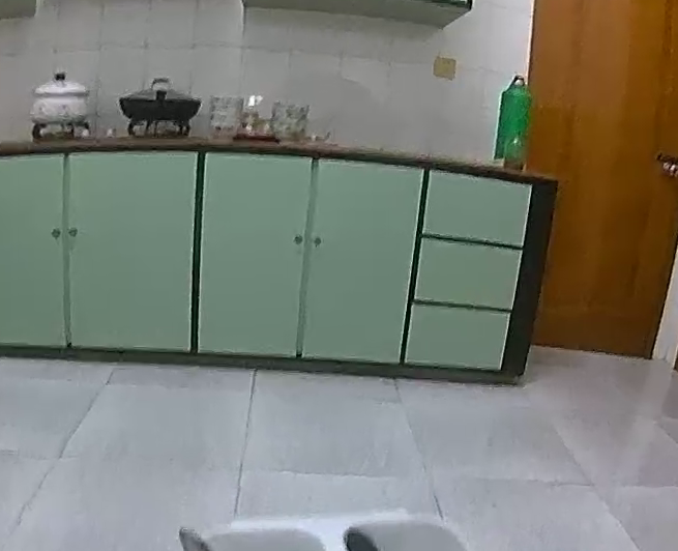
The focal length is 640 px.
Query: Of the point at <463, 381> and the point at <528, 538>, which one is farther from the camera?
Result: the point at <463, 381>
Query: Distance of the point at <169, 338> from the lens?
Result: roughly 212 centimetres
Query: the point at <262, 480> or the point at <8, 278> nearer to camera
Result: the point at <262, 480>
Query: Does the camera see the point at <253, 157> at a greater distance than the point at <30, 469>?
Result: yes
